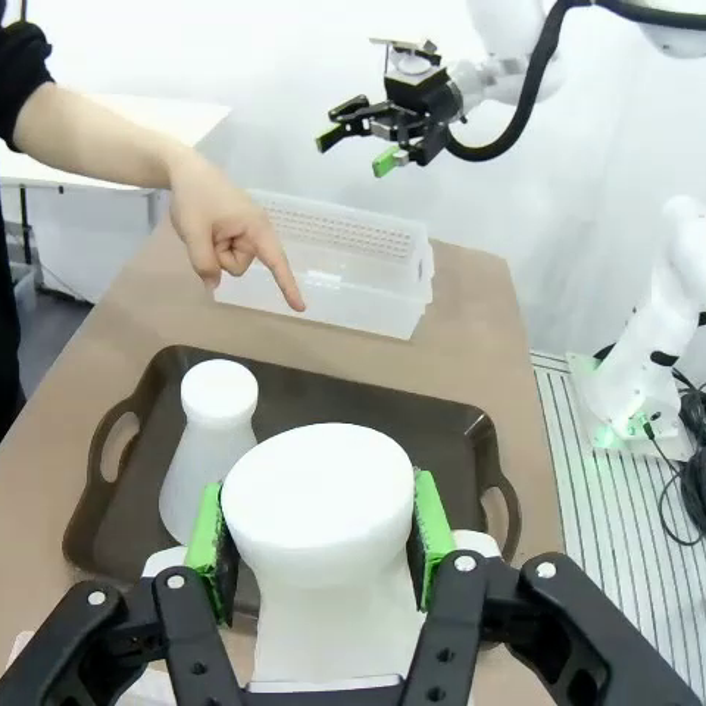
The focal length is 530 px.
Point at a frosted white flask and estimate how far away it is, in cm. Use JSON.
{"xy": [316, 500], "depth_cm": 12.6}
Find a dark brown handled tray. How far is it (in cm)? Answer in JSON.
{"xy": [447, 437], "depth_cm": 57.8}
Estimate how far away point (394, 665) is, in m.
0.128
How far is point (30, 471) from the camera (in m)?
0.474
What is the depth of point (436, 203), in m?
1.447
